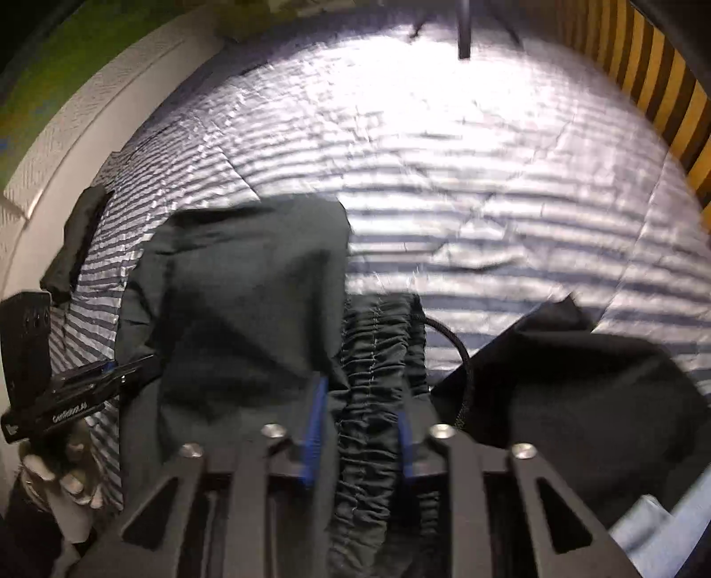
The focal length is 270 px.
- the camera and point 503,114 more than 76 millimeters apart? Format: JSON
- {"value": true}
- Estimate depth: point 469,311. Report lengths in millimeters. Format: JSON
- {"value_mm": 139}
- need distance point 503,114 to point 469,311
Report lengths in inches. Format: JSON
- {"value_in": 7.7}
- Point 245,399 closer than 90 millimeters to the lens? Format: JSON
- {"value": false}
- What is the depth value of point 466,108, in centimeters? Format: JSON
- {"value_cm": 18.7}
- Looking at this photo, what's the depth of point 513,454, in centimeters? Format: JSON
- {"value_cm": 6.1}
